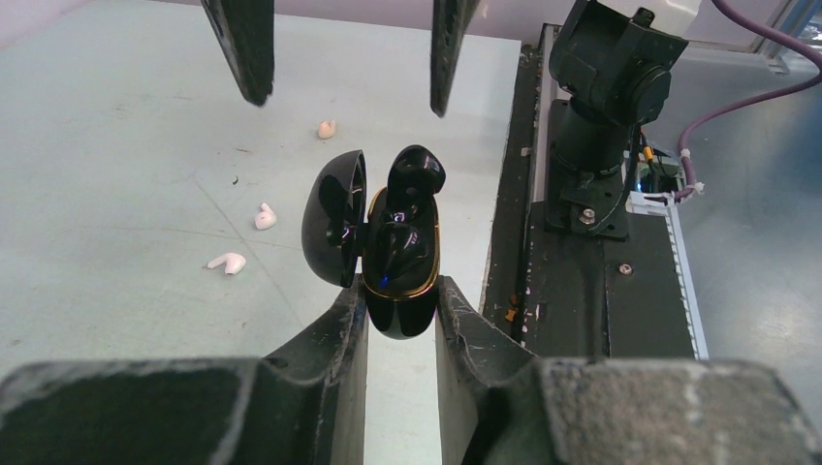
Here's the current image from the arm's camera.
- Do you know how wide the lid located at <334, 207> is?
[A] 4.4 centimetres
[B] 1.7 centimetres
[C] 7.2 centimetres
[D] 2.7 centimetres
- B
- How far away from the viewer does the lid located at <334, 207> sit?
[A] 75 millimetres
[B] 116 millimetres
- B
